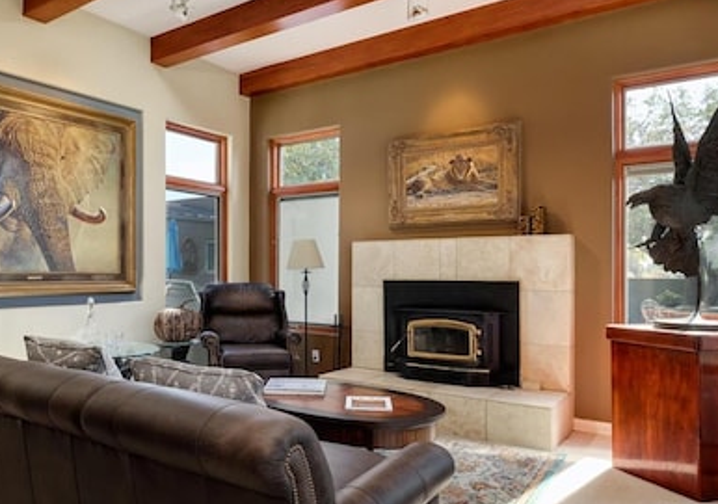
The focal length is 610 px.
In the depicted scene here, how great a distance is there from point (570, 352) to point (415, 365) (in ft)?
3.80

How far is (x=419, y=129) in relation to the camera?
18.0 feet

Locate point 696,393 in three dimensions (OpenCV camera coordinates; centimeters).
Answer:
(171, 72, 340)

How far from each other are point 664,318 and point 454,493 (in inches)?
64.0

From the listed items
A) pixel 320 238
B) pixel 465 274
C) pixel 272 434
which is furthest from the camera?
pixel 320 238

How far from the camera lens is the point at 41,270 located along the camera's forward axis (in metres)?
4.27

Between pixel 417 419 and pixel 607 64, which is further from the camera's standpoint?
pixel 607 64

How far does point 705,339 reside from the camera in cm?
338

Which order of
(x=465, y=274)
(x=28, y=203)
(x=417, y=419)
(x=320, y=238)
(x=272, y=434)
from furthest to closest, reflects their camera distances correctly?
(x=320, y=238) → (x=465, y=274) → (x=28, y=203) → (x=417, y=419) → (x=272, y=434)

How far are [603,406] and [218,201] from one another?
153 inches

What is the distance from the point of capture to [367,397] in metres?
3.34

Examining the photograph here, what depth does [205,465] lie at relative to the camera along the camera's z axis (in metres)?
1.47

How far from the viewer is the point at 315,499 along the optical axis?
4.94ft

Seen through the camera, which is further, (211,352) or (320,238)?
(320,238)

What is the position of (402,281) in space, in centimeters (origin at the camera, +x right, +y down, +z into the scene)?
(35, 25, 534)

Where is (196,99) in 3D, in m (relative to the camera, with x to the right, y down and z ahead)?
(-1.59, -1.49, 5.72)

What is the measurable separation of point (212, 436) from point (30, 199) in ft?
11.5

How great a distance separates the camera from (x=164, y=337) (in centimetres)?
498

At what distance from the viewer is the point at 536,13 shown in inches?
184

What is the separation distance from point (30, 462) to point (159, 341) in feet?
10.3

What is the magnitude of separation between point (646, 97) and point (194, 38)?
3527mm

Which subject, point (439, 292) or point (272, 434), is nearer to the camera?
point (272, 434)

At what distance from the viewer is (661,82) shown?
4608mm
